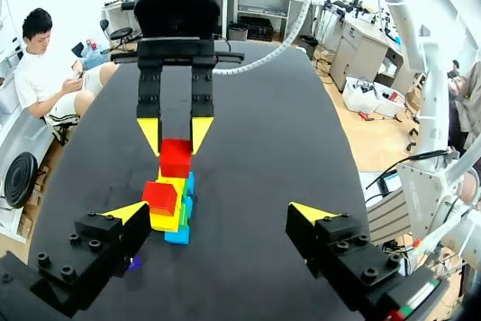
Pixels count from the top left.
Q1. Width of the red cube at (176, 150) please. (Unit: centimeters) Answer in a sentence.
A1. Side to side, the width of the red cube at (176, 150) is about 3.1 centimeters.

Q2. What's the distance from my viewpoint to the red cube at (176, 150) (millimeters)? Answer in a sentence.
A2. Seen from the camera, the red cube at (176, 150) lies at a depth of 190 millimeters.

